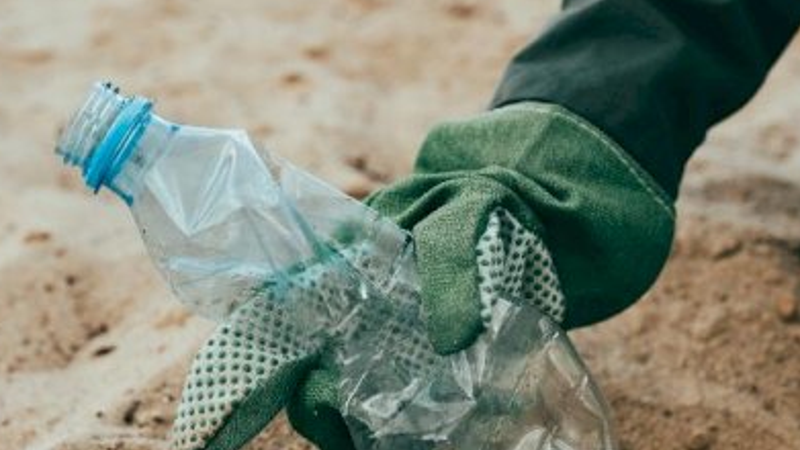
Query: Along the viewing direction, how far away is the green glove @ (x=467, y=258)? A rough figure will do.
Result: 49 centimetres.
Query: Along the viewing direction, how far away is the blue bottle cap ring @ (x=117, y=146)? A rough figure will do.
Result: 50 centimetres.
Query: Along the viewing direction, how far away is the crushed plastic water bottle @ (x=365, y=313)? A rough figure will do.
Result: 53 centimetres.
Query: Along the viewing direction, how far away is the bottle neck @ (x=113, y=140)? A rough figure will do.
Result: 50 centimetres.
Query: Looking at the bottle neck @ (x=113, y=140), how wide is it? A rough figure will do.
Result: 3 centimetres.
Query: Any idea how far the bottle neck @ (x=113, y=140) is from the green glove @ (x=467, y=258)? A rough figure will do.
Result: 10 centimetres.
